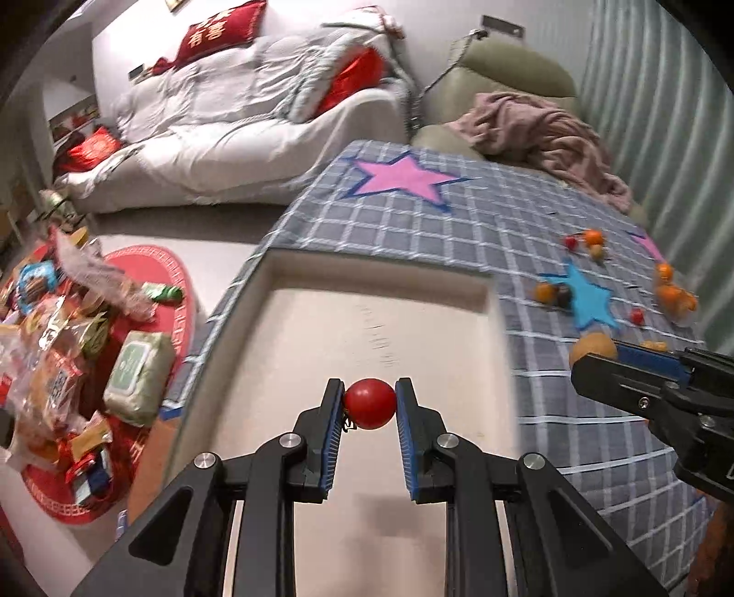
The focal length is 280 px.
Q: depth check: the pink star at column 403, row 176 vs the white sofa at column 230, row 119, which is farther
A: The white sofa is further away.
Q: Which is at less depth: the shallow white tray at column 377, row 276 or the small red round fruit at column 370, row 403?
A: The small red round fruit, it seems.
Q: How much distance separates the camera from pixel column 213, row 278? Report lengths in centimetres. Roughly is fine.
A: Pixel column 213, row 278 sits about 103 cm away.
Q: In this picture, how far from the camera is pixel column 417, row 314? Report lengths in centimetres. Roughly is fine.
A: Pixel column 417, row 314 sits about 24 cm away.
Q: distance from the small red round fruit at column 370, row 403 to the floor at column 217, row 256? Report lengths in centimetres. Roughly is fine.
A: 124 cm or so.
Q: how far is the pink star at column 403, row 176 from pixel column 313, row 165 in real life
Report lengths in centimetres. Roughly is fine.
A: ~61 cm
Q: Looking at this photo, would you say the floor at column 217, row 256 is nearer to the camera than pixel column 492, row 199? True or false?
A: false
